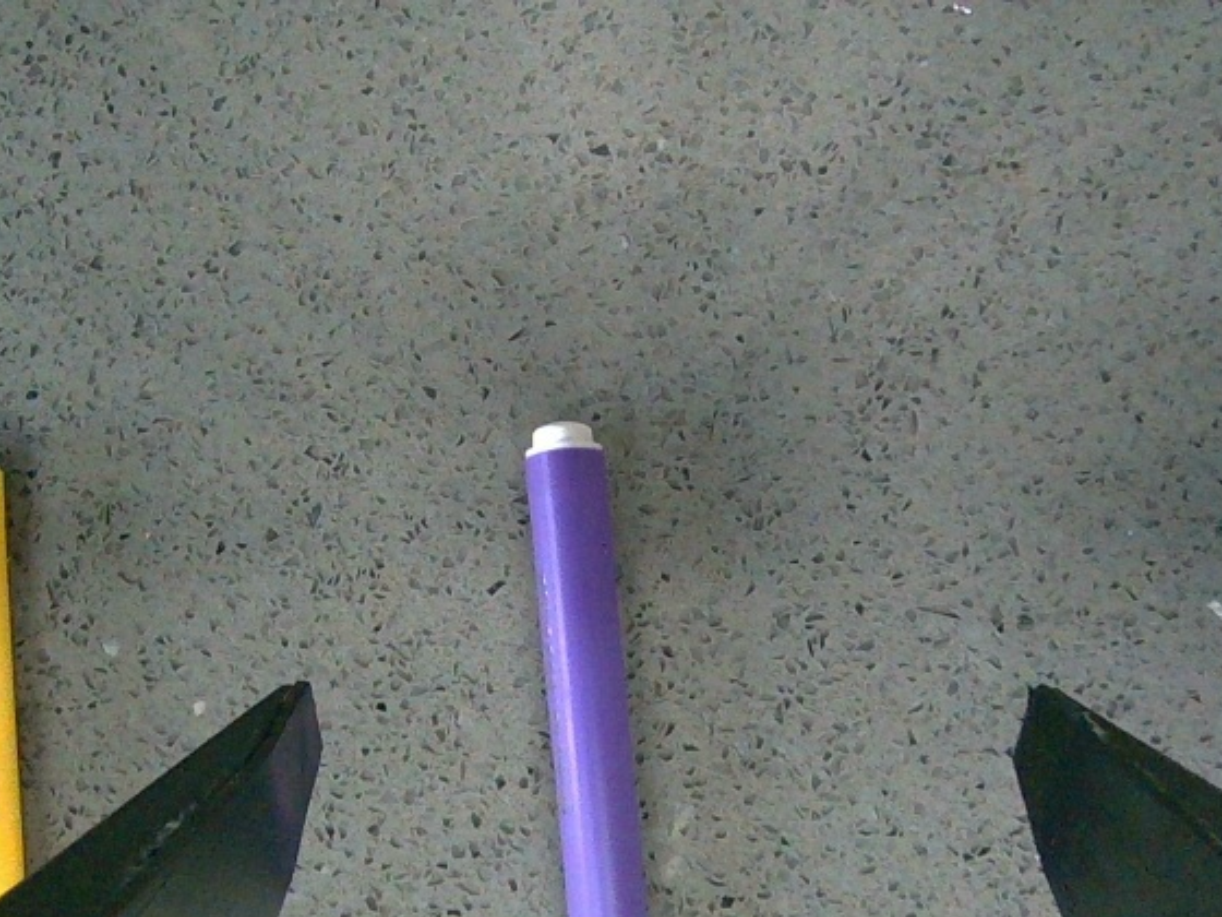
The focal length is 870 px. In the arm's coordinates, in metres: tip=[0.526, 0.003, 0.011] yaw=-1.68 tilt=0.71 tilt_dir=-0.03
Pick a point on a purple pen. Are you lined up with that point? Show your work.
Purple pen: pixel (588, 708)
Spot straight below the gripper: (644, 711)
Error right in the image: about -0.011 m
Error up in the image: about 0.001 m
Image right, in the arm's axes = (cos(yaw), sin(yaw)) = (cos(-1.68), sin(-1.68)) = (-0.109, -0.994)
Image up, in the arm's axes = (-sin(yaw), cos(yaw)) = (0.994, -0.109)
Move = error right * image right + error up * image up = -0.011 * (-0.109, -0.994) + 0.001 * (0.994, -0.109) = (0.002, 0.011) m
New position = tip + move = (0.526, 0.003) + (0.002, 0.011) = (0.528, 0.014) m
Distance to move = sqrt(0.002^2 + 0.011^2) = 0.011 m
Lined up (within 0.02 m)? 0.011 < 0.02, so yes
